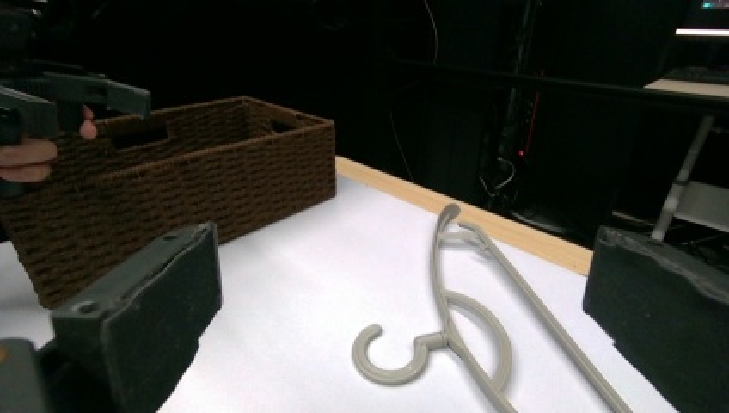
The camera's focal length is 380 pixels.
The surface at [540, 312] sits 0.37 metres from the camera.
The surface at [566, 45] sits 1.47 metres from the camera.
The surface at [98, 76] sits 0.33 metres from the camera.
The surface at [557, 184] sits 1.58 metres from the camera.
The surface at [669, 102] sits 0.87 metres from the camera.
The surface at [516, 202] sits 1.80 metres from the camera.
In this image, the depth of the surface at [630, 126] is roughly 1.26 metres.
